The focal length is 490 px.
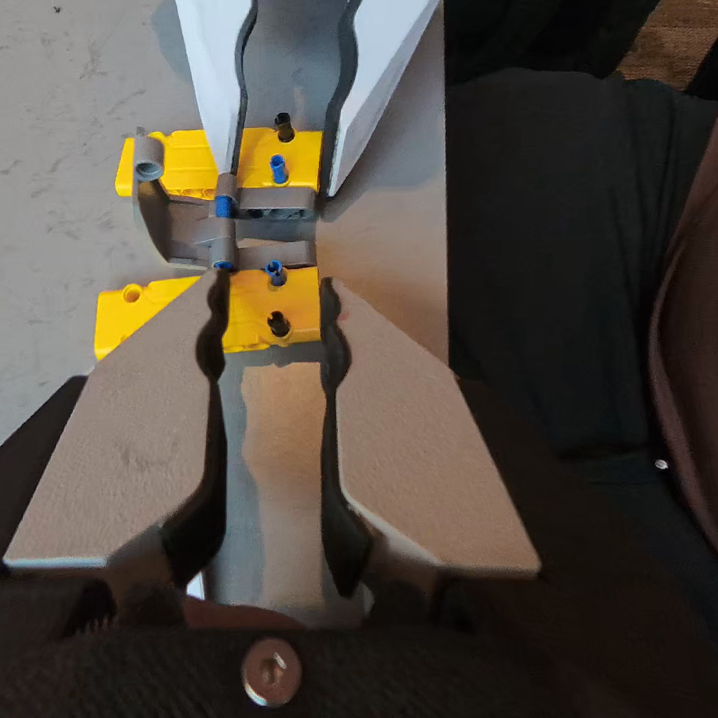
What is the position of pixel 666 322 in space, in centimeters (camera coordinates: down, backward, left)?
(-2.0, -26.8, -14.3)

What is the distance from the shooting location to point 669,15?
1.122m

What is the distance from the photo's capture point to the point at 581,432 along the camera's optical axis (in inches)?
11.17

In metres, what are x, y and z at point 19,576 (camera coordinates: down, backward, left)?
(0.027, -0.058, 0.043)

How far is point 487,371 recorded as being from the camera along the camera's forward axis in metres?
0.302

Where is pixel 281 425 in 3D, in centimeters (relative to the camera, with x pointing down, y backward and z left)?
(2.0, -15.3, 2.6)

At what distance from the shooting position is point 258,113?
0.588ft

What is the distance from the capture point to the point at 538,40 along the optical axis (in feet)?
2.341

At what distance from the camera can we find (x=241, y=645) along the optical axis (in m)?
0.052

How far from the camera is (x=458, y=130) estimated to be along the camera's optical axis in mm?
299

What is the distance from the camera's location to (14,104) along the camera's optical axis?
16.9 cm

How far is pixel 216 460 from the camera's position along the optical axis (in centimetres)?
7.6
